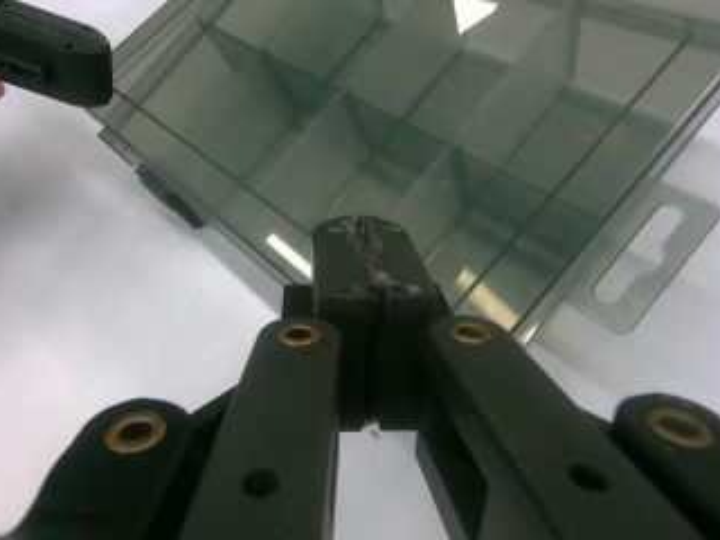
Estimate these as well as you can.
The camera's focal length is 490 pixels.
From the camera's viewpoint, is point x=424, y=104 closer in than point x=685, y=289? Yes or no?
no
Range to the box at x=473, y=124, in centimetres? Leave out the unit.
15.6
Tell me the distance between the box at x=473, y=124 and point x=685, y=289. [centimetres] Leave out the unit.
8.3
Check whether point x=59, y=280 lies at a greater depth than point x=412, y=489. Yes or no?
yes
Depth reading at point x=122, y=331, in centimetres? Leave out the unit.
21.9
